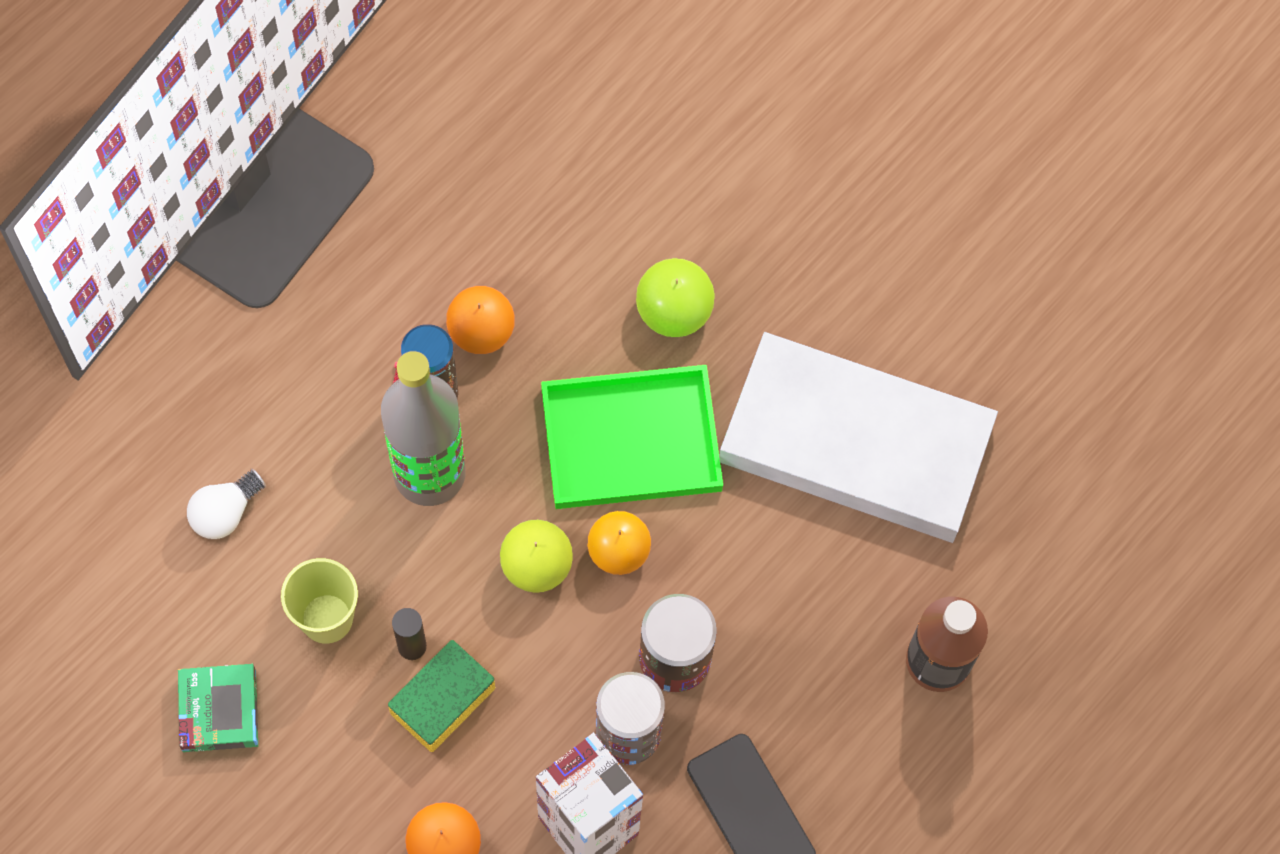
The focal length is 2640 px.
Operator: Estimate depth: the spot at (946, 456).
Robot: 2.74 metres.
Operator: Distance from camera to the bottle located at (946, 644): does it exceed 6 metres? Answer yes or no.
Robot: No.
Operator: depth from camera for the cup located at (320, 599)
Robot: 2.71 metres.
